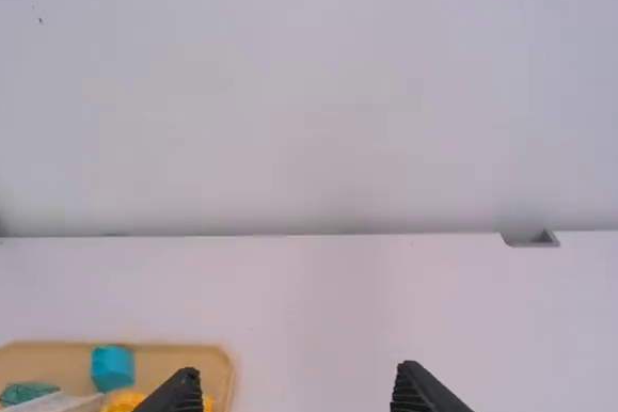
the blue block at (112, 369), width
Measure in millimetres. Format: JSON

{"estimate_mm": 40}

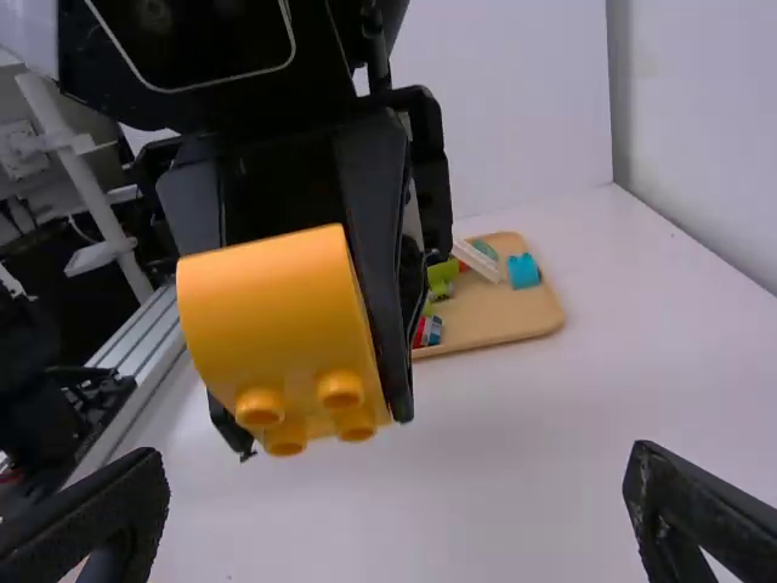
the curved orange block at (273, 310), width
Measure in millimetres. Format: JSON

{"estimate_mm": 34}

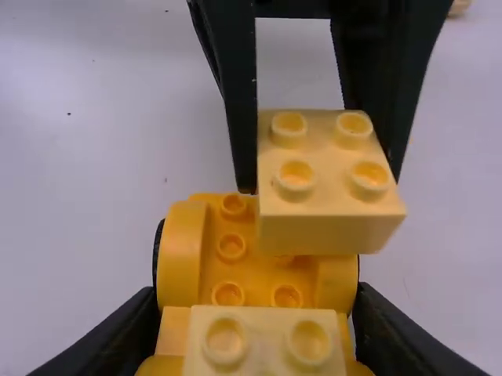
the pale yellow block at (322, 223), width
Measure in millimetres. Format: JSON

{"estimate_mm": 32}

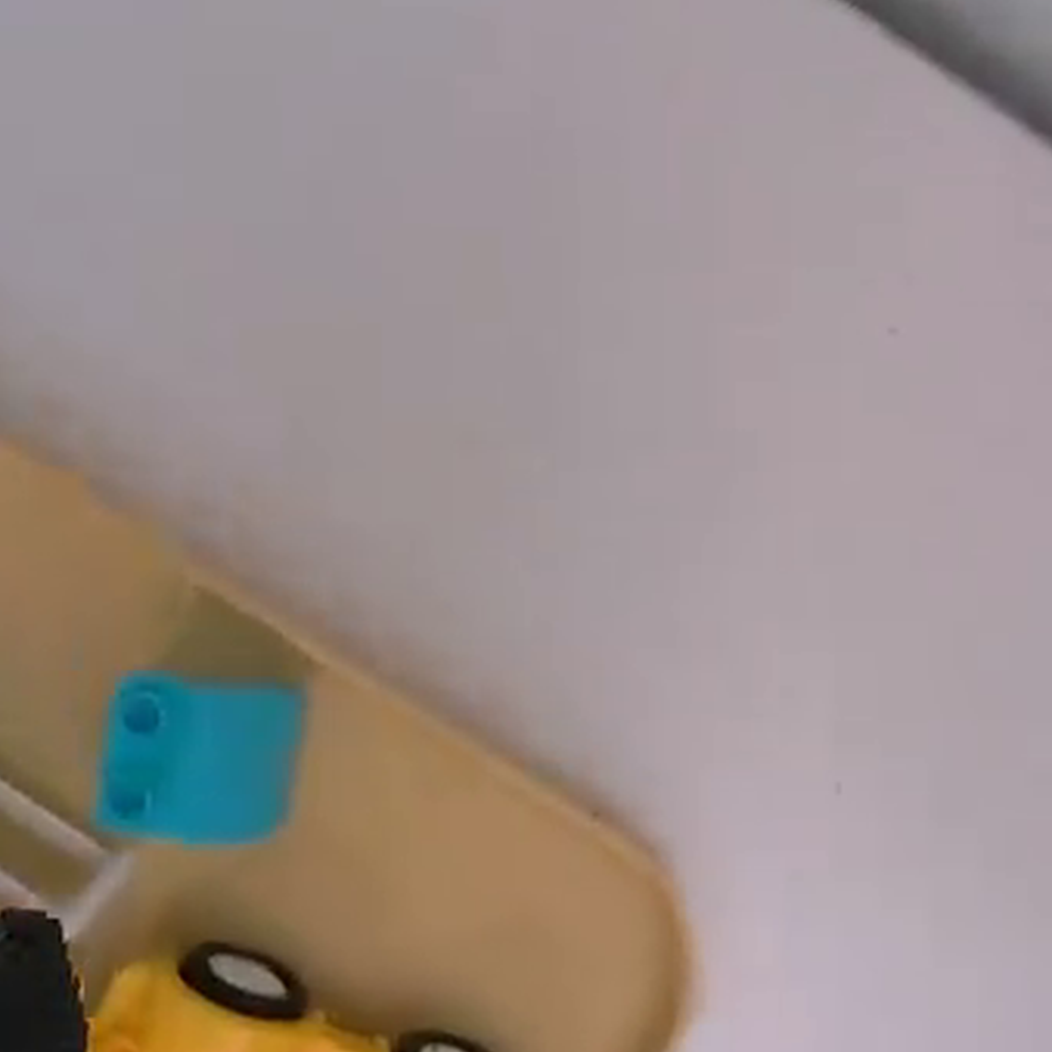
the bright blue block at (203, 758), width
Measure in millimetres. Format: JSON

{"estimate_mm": 40}

